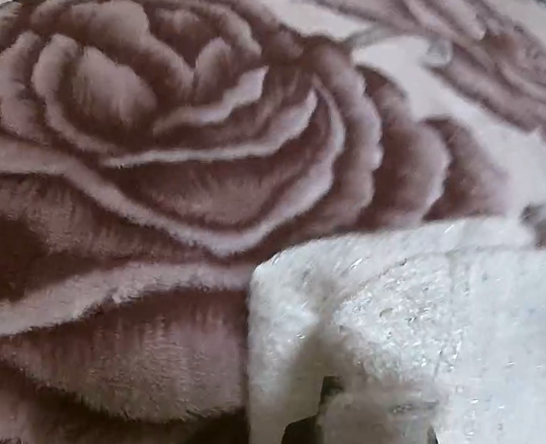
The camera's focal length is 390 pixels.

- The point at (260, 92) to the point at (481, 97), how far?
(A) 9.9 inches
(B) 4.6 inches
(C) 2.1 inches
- (A)
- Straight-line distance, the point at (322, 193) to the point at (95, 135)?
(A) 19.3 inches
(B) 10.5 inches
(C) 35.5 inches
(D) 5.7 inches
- (D)
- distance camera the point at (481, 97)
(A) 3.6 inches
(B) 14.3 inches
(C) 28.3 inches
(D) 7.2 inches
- (B)
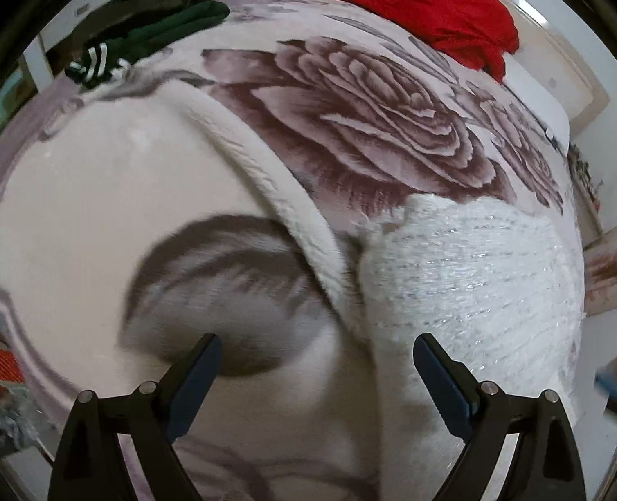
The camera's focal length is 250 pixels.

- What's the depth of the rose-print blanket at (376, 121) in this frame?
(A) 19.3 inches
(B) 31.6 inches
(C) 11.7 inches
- (C)
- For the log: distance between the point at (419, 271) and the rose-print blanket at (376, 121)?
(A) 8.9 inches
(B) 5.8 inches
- (A)
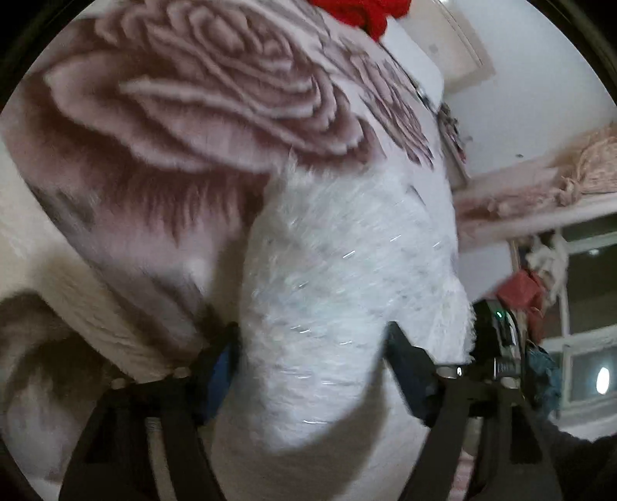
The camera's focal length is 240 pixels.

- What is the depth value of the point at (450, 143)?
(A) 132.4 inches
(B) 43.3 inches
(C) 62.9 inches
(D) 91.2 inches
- (B)
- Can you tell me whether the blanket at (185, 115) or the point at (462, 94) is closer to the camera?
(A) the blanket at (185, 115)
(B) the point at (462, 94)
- (A)
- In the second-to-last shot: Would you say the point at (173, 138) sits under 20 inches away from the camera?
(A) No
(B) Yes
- (B)
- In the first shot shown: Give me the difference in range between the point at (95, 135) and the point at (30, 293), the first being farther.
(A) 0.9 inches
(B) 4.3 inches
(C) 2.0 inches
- (C)
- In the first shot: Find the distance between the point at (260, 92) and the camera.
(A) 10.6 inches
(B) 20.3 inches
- (A)
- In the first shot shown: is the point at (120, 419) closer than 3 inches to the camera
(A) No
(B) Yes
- (A)
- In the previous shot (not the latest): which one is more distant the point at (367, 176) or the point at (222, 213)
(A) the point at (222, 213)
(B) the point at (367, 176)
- (B)
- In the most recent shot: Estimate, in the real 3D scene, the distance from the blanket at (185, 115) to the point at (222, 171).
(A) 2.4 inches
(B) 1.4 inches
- (A)
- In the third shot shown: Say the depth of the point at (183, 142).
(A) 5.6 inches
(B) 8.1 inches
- (A)
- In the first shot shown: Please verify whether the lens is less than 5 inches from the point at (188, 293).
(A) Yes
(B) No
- (B)
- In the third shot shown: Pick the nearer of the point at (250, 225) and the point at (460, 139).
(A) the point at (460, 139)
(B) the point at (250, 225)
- (B)
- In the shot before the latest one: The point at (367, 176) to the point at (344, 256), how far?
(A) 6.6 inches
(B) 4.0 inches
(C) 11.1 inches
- (B)
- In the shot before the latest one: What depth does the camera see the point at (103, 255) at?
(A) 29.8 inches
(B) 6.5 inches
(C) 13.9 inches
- (B)
